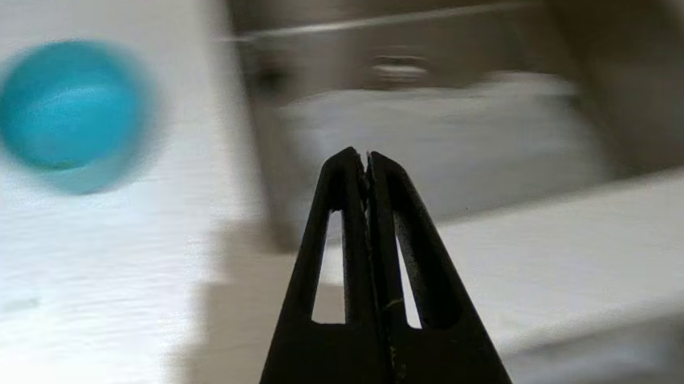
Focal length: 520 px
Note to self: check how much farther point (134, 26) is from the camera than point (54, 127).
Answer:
approx. 2.9 inches
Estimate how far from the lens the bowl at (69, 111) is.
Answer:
approx. 15.5 inches
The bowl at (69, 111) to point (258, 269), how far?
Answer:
approx. 7.6 inches
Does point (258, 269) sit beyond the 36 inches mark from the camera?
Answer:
no
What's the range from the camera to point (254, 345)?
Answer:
approx. 14.0 inches
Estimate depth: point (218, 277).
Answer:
approx. 14.6 inches
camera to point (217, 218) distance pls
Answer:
approx. 15.3 inches
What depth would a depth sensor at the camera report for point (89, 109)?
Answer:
approx. 15.7 inches
